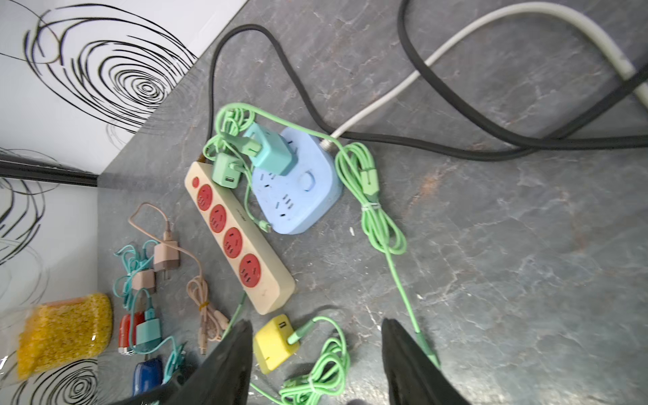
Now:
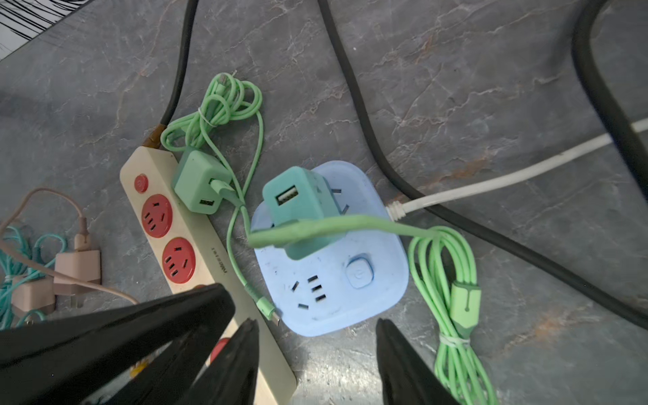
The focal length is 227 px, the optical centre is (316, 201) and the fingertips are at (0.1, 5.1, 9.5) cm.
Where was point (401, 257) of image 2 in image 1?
[327, 164]
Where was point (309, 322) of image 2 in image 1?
[287, 222]
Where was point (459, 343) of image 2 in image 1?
[369, 205]
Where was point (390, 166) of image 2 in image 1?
[325, 123]
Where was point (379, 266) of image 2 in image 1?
[316, 173]
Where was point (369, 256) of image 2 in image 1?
[310, 170]
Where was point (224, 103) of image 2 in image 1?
[234, 122]
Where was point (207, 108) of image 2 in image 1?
[225, 127]
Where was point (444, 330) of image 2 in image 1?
[361, 201]
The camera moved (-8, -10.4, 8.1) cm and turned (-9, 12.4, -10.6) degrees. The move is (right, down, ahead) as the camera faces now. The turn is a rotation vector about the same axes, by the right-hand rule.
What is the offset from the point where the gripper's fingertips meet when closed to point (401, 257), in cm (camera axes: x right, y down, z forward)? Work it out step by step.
Match in image 1: (327, 164)
Lens distortion: small
Without the rotation = (327, 164) rotated by (9, -12.4, 10.6) degrees = (288, 124)
Disparity in y = 124 − 257 = -133 px
Pixels from centre = 124 − 201 = -77 px
Depth = (focal length × move down − pixels from centre × move ahead) ÷ disparity = (227 × (-10.4) − (-77) × 8.1) ÷ (-133) = (-2360.8 − (-623.7)) ÷ (-133) = -1737.1 ÷ (-133) = 13.1 cm
Right of the camera ≈ 4.9 cm
Down from the camera ≈ 3.0 cm
Offset = (right, down, depth) − fingertips = (4.9, 3.0, 13.1) − (0.1, 5.1, 9.5) = (4.8, -2.1, 3.6) cm
Between the fingers? no
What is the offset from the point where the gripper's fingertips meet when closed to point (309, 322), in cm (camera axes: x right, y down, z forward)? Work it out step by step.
Match in image 1: (287, 222)
Lens distortion: small
Without the rotation = (287, 222) rotated by (9, -12.4, 10.6) degrees = (235, 176)
Disparity in y = 176 − 322 = -146 px
Pixels from centre = 176 − 201 = -25 px
Depth = (focal length × move down − pixels from centre × move ahead) ÷ disparity = (227 × (-10.4) − (-25) × 8.1) ÷ (-146) = (-2360.8 − (-202.5)) ÷ (-146) = -2158.3 ÷ (-146) = 14.8 cm
Right of the camera ≈ -0.4 cm
Down from the camera ≈ 7.4 cm
Offset = (right, down, depth) − fingertips = (-0.4, 7.4, 14.8) − (0.1, 5.1, 9.5) = (-0.5, 2.3, 5.3) cm
Between the fingers? no
